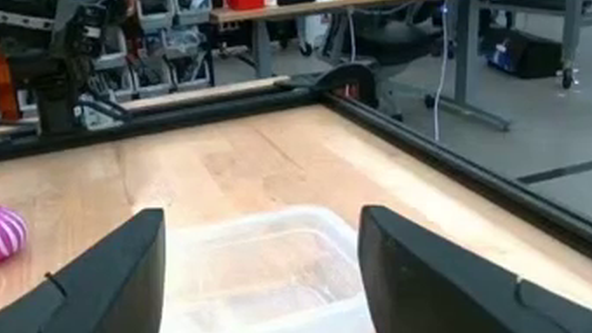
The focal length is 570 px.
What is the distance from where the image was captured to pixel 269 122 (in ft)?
2.49

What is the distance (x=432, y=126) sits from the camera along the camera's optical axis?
3256 mm

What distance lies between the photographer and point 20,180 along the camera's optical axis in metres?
0.62

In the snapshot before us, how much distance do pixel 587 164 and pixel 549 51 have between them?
1412 mm

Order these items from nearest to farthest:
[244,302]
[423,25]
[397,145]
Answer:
[244,302] → [397,145] → [423,25]

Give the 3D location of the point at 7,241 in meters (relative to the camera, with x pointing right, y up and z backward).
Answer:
(-0.245, -0.065, -0.450)

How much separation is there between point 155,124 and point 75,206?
0.22 metres

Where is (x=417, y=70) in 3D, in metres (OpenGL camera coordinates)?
(0.816, 0.670, -4.055)

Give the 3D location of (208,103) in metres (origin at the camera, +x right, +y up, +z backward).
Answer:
(-0.132, 0.093, -0.819)

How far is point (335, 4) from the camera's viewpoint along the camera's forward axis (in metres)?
2.52

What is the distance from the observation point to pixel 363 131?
28.00 inches

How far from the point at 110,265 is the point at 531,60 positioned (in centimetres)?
417.5

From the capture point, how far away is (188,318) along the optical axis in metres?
0.39

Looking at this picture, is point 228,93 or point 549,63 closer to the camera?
point 228,93

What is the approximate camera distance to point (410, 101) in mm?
3632

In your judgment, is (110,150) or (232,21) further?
(232,21)

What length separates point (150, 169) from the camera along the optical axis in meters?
0.63

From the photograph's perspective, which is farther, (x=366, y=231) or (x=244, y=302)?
(x=244, y=302)

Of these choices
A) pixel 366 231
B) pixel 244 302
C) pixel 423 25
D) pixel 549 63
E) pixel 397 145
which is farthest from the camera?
pixel 549 63

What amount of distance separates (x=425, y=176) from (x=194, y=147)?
10.82 inches

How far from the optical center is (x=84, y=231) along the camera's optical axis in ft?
1.65

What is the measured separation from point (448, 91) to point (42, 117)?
10.785 feet

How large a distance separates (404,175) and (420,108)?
300.3 centimetres
